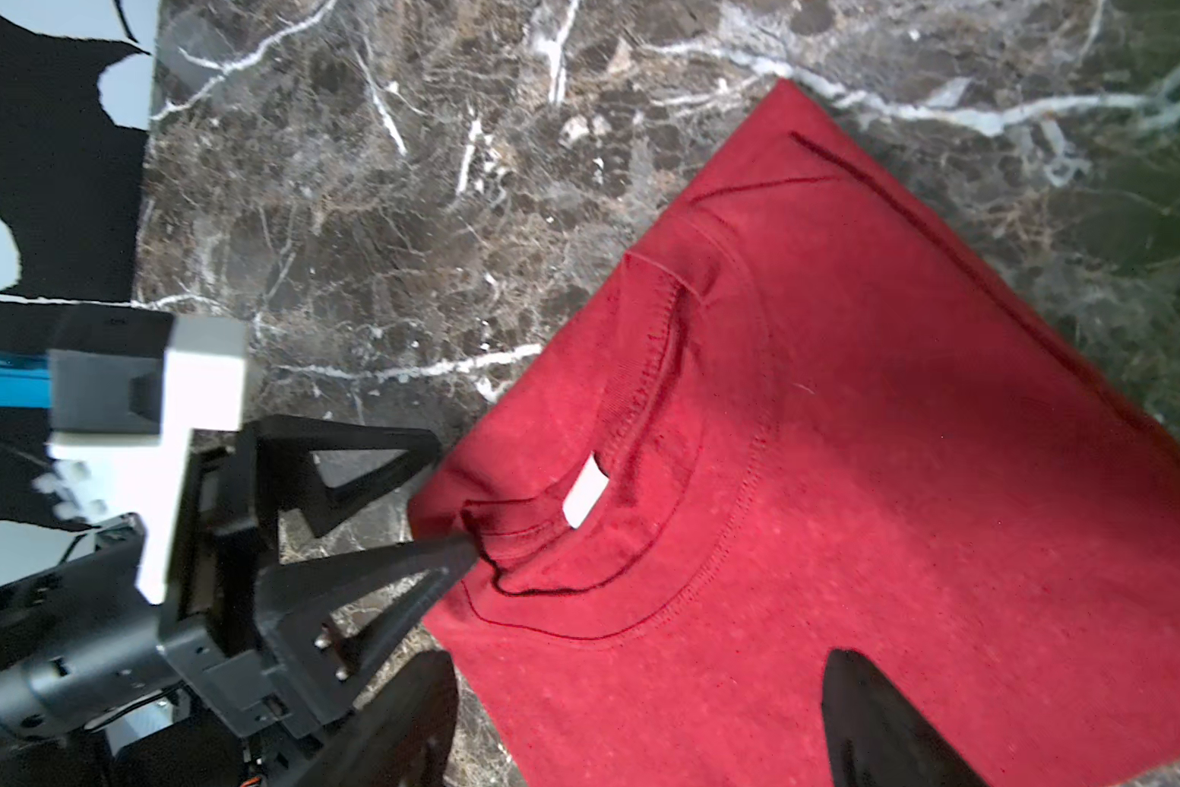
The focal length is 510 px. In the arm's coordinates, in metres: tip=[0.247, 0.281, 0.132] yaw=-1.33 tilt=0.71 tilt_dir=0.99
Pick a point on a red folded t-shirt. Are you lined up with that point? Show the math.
Red folded t-shirt: pixel (855, 424)
Going straight down, the gripper lands at: (783, 534)
Error right in the picture ≈ 0.025 m
Error up in the picture ≈ 0.038 m
Picture right, in the arm's axes = (cos(yaw), sin(yaw)) = (cos(-1.33), sin(-1.33)) = (0.238, -0.971)
Picture up, in the arm's axes = (-sin(yaw), cos(yaw)) = (0.971, 0.238)
Move = error right · picture right + error up · picture up = 0.025 · (0.238, -0.971) + 0.038 · (0.971, 0.238) = (0.043, -0.015) m
New position = tip + move = (0.247, 0.281) + (0.043, -0.015) = (0.290, 0.266) m
Distance to move = √(0.043² + (-0.015)²) = 0.046 m
Lined up (within 0.02 m)? 0.046 ≥ 0.02, so no
